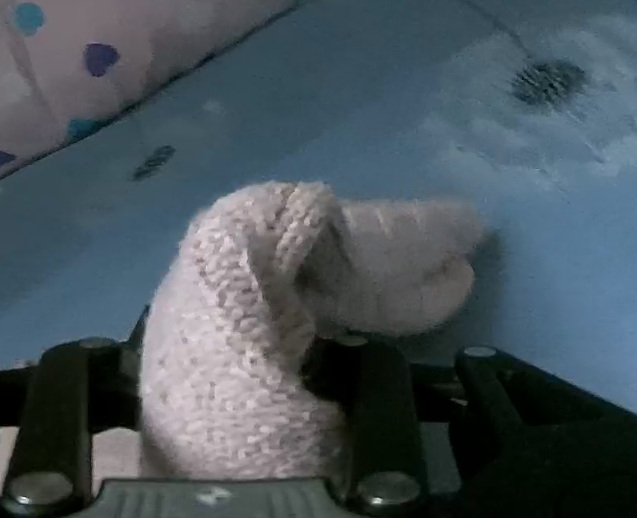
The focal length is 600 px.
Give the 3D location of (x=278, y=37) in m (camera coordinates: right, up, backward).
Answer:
(-0.042, 0.250, -0.639)

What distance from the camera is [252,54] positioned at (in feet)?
2.089

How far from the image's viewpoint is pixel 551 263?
0.264 metres

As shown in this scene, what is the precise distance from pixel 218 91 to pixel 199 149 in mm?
109

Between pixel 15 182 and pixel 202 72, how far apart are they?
286mm

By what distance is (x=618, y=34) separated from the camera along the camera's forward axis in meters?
0.349

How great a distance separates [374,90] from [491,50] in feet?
0.325

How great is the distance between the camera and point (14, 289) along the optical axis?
1.616 feet

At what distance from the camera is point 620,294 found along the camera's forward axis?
234 mm

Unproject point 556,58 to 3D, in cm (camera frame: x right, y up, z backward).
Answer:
(16.8, 13.0, -37.0)

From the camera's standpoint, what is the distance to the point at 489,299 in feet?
0.883

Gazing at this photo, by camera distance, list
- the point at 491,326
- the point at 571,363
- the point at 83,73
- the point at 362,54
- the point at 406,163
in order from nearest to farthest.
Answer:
1. the point at 571,363
2. the point at 491,326
3. the point at 406,163
4. the point at 362,54
5. the point at 83,73

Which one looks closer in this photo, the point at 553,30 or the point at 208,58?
the point at 553,30

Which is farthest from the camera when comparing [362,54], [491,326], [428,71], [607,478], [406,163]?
[362,54]

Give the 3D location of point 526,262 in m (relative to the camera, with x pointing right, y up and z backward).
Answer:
(0.100, -0.004, -0.272)

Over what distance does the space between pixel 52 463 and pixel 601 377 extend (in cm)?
20.9

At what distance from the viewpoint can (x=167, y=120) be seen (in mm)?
616

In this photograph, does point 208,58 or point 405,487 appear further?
point 208,58

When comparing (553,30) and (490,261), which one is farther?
(553,30)

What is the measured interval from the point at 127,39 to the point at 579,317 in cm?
56.8

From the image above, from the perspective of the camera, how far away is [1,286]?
510mm

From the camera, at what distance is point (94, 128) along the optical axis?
68.4cm

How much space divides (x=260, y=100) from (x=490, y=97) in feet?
0.790
